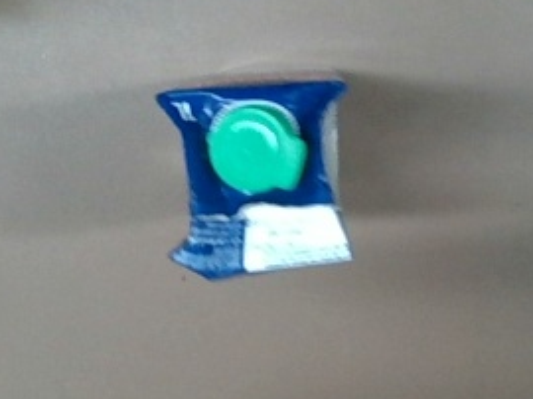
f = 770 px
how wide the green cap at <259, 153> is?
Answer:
Roughly 0.036m.
